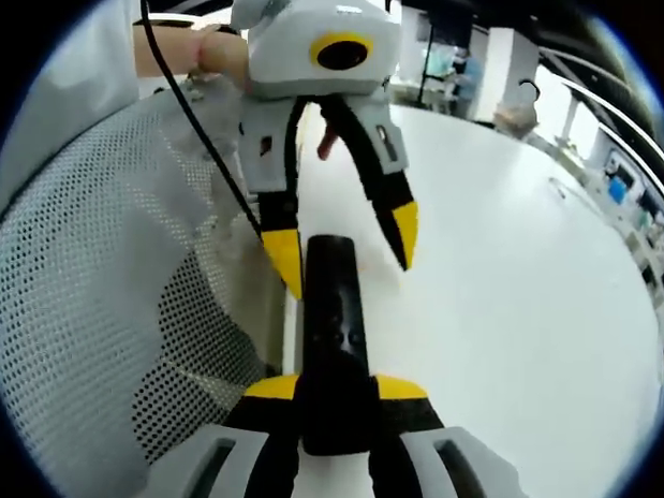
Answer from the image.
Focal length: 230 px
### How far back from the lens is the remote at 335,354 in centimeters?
Judging by eye, the remote at 335,354 is 10.9 centimetres from the camera.

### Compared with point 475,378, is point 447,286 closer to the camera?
nope

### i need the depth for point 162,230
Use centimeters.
From the viewpoint of this photo, point 162,230 is 14.1 centimetres away.

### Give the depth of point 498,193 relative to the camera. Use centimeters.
The camera's distance to point 498,193 comes out to 27.6 centimetres.

